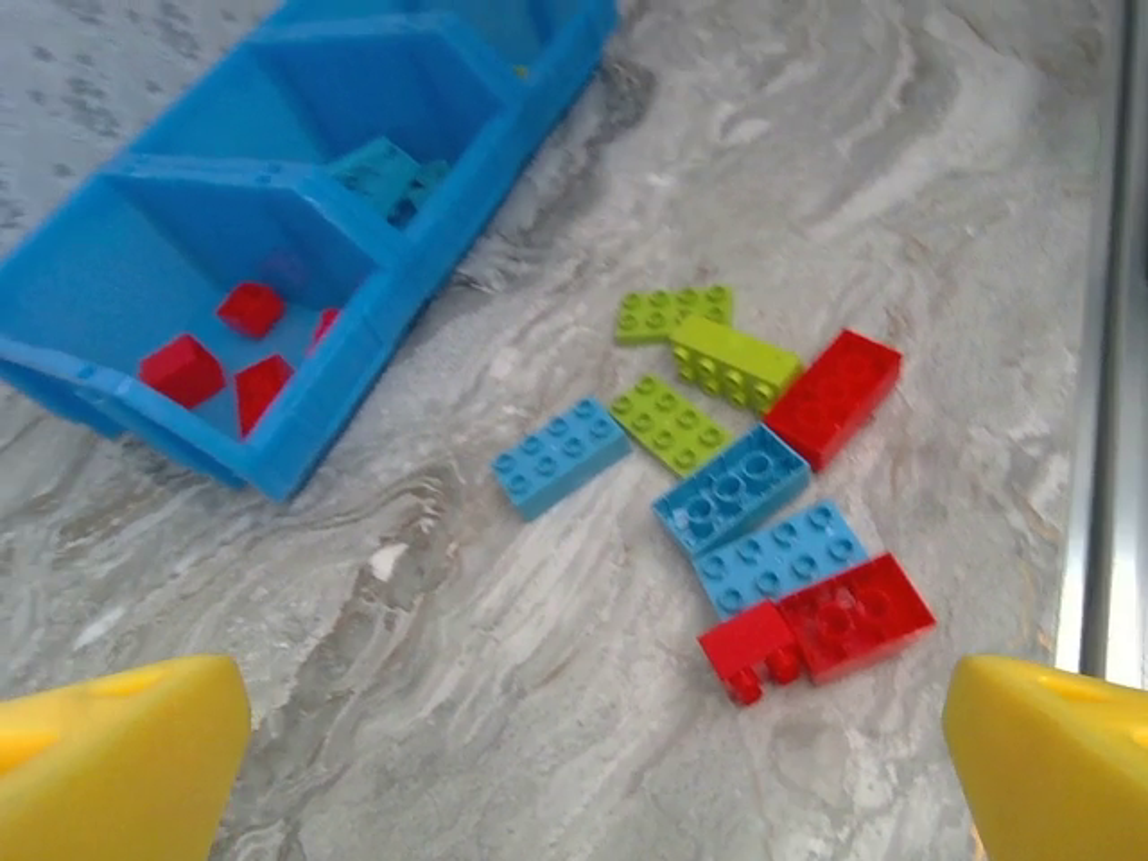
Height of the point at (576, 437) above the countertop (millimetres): 22
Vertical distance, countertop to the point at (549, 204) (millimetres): 0
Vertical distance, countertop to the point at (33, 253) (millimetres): 107
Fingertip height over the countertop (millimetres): 201
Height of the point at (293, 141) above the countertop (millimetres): 41
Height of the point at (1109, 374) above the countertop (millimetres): 0
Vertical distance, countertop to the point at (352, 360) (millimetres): 40
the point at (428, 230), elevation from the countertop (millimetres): 53
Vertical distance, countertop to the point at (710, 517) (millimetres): 19
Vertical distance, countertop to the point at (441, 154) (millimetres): 19
